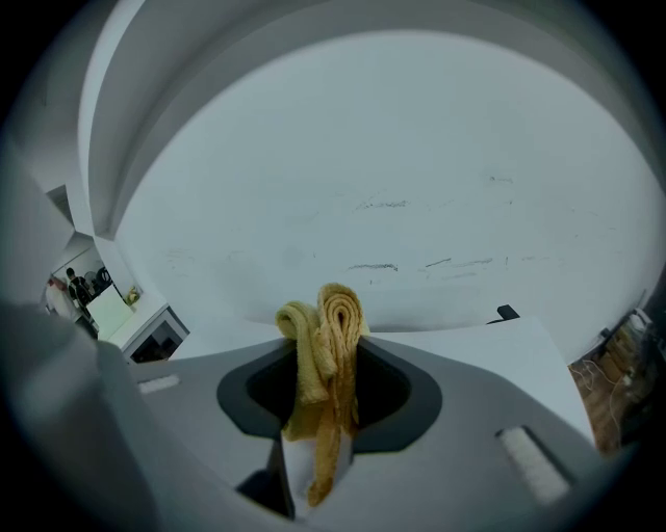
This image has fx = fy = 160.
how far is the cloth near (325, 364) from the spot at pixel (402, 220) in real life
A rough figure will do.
20 centimeters
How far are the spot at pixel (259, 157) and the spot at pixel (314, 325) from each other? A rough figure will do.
25 centimeters
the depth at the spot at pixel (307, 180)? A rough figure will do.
21 centimeters
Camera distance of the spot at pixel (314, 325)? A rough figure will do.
9 centimeters
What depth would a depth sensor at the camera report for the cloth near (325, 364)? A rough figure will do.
8 centimeters
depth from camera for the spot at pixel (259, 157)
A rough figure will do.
20 centimeters
